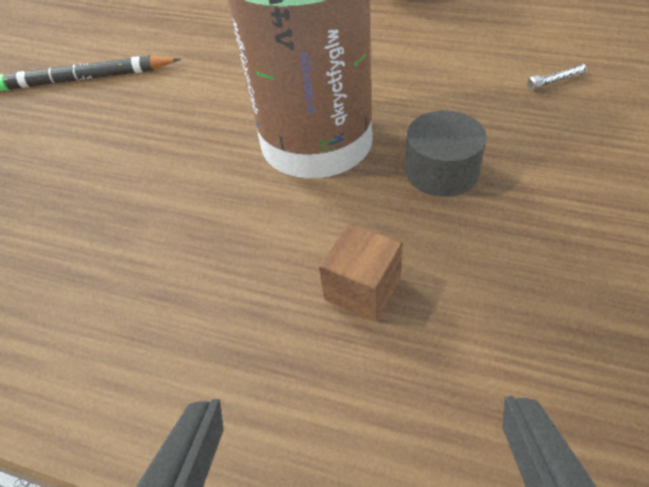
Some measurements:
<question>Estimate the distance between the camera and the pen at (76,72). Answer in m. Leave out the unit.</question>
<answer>0.316</answer>
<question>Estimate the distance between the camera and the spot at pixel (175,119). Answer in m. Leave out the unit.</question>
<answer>0.290</answer>
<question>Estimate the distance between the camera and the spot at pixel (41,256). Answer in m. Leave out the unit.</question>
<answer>0.233</answer>
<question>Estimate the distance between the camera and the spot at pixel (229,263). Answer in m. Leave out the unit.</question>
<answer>0.222</answer>
